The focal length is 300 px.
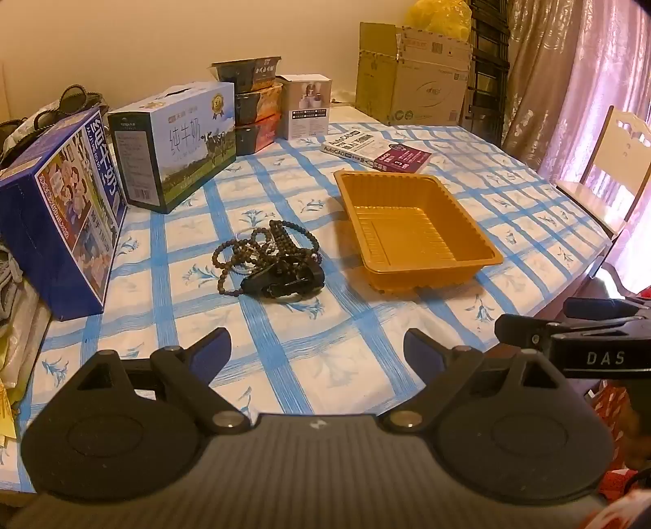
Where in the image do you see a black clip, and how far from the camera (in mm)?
(298,274), 385 mm

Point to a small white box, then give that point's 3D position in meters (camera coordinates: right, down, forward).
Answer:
(306, 105), at (-0.031, -0.433, 0.785)

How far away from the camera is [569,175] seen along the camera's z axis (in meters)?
1.285

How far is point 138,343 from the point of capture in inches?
12.59

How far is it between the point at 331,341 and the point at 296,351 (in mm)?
43

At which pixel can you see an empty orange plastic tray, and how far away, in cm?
(414, 228), 53.2 cm

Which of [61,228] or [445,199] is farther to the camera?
[445,199]

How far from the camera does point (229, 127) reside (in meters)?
0.643

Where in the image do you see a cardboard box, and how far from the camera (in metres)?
(410,73), 0.922 metres

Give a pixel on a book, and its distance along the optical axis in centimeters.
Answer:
(374, 153), 74.4 centimeters

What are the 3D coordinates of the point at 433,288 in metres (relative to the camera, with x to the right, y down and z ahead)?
(0.169, 0.044, 0.419)

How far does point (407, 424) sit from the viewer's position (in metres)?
0.054

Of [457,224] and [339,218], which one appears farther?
[339,218]

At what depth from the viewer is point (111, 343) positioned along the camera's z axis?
1.021 ft

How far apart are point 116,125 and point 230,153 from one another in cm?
30.1

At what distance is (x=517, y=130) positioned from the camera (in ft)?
5.206

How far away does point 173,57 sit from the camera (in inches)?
37.86

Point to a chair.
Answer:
(609, 171)

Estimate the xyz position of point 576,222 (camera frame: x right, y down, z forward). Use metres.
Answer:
(0.761, -0.103, 0.640)

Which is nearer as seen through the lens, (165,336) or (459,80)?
(165,336)

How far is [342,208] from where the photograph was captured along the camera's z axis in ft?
1.867

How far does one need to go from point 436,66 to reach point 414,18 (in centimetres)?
52.1

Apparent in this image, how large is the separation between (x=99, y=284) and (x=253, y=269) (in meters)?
0.235
